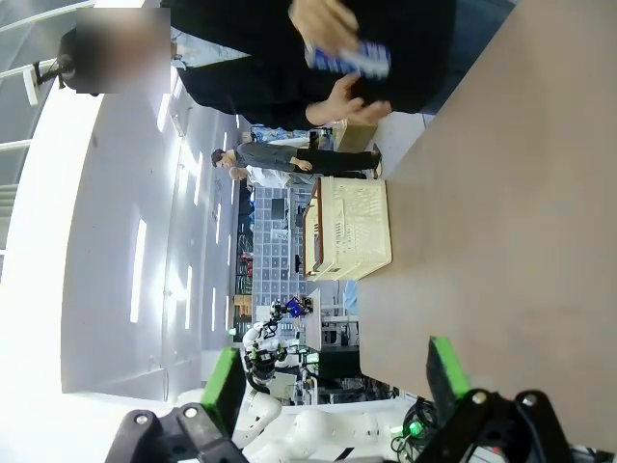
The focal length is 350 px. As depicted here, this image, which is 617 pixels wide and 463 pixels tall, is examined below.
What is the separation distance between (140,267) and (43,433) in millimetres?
2012

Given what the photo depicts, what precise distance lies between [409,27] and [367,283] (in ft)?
2.621

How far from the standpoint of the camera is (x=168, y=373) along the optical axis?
373.6 centimetres

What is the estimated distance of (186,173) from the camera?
4939 millimetres

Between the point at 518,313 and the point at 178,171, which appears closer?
the point at 518,313

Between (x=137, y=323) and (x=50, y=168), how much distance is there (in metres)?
1.720

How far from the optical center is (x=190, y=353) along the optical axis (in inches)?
185.51

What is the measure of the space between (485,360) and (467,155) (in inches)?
13.29

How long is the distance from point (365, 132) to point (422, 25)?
3.246m

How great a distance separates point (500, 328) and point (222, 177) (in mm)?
6131

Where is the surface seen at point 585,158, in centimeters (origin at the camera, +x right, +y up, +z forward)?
(29.2, 8.7, 28.6)

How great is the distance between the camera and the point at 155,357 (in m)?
3.451

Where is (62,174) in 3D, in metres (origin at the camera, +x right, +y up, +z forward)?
(-1.860, 0.487, 2.086)

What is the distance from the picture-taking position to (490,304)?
0.475 meters

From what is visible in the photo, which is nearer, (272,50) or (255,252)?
(272,50)

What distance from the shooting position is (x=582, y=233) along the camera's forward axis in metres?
0.296

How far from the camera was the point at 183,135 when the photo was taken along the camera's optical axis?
4795mm

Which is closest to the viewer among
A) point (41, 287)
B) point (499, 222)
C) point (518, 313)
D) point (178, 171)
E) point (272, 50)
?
point (518, 313)

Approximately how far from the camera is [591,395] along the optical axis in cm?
25.3

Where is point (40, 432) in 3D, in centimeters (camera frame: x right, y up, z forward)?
(-179.0, -126.6, 152.1)

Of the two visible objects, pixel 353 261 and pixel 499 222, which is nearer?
pixel 499 222

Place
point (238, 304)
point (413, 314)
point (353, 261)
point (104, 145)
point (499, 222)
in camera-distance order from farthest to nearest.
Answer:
point (238, 304) > point (104, 145) > point (353, 261) > point (413, 314) > point (499, 222)

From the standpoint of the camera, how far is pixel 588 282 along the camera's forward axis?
28.4 cm
